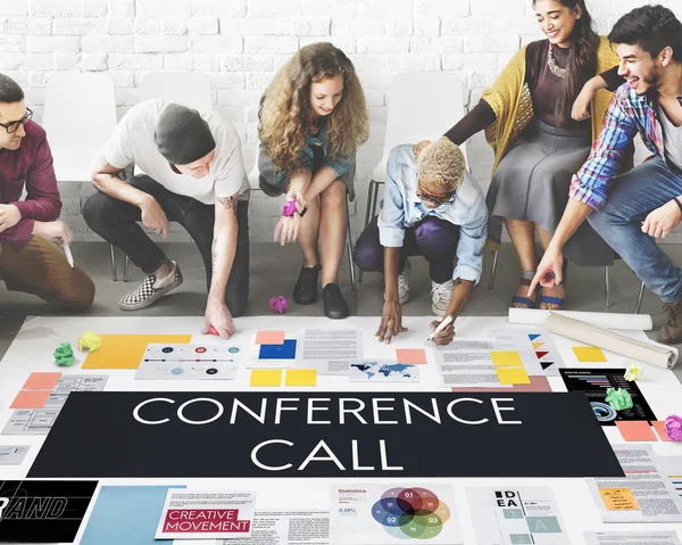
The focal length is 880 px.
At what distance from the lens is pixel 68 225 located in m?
4.22

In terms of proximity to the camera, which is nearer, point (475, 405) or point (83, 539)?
point (83, 539)

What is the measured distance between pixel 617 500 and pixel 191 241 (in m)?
2.21

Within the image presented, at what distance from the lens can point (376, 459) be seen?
2.97 meters

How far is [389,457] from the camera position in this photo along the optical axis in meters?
2.97

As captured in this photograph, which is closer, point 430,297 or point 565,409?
point 565,409

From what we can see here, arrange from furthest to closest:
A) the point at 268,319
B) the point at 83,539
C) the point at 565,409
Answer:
the point at 268,319 → the point at 565,409 → the point at 83,539

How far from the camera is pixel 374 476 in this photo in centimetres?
289

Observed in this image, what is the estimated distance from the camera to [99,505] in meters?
2.74

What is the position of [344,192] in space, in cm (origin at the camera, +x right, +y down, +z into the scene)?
(2, -35, 393)

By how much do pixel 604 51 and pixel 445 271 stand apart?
3.75 ft

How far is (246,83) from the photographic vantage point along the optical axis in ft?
13.2

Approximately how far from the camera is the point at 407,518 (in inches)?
107

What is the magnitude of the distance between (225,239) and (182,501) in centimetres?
139

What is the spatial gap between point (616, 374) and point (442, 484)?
3.47 ft

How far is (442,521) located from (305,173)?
1701mm

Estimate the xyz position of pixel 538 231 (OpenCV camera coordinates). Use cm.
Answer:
(88, -18, 394)

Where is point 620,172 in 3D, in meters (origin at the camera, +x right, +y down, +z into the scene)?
(1.19, -0.43, 3.75)

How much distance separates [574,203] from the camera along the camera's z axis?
3840 mm

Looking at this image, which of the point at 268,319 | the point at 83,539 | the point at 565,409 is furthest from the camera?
the point at 268,319

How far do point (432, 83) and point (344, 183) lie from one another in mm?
604

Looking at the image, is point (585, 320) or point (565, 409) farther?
point (585, 320)

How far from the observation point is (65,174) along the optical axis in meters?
3.92
